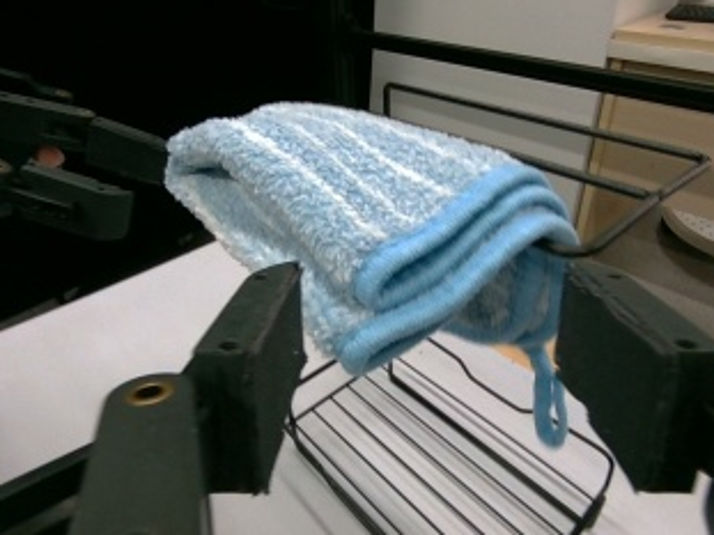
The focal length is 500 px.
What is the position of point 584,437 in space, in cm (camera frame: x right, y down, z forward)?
(17.7, 13.2, 37.7)

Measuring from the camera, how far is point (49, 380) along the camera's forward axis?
482 mm

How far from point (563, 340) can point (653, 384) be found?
0.03 metres

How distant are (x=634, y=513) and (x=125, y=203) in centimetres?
37.5

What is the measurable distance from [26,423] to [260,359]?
1.545ft

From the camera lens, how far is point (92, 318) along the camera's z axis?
0.56m

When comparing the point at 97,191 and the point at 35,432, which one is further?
the point at 35,432

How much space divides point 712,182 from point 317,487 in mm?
1284

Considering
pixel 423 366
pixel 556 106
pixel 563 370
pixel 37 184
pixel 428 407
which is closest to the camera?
pixel 563 370

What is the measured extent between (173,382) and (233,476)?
0.056 feet

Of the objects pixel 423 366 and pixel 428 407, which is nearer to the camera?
pixel 428 407

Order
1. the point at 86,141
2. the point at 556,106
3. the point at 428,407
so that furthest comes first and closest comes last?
the point at 556,106, the point at 428,407, the point at 86,141

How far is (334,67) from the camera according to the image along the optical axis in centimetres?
149.3

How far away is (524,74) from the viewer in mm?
1088

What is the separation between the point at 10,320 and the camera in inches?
57.58

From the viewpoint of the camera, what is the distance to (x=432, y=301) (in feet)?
0.49

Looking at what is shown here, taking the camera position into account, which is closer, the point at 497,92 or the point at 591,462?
the point at 591,462

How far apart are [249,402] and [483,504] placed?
0.34 metres

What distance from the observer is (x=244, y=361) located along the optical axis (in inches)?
2.74

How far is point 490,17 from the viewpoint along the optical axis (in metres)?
1.37

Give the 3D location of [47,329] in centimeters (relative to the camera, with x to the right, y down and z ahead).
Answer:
(-32.4, 6.5, 54.2)

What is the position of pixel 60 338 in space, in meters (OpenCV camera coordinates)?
(-0.303, 0.073, 0.530)

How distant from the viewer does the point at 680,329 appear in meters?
0.07
